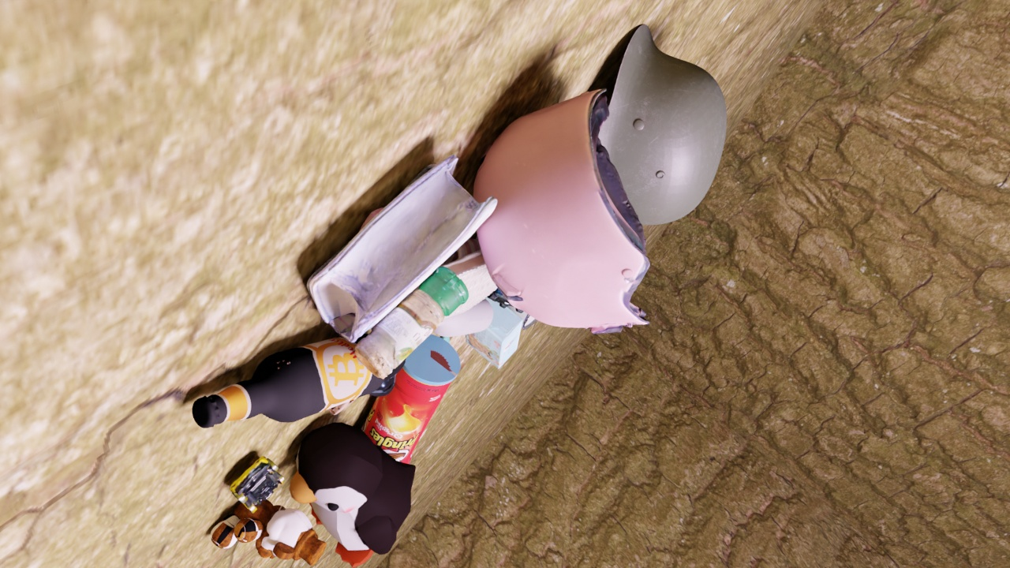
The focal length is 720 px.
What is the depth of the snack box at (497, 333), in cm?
115.8
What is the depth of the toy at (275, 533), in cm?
79.8
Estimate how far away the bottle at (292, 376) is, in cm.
60.5
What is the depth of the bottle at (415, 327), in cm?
64.0
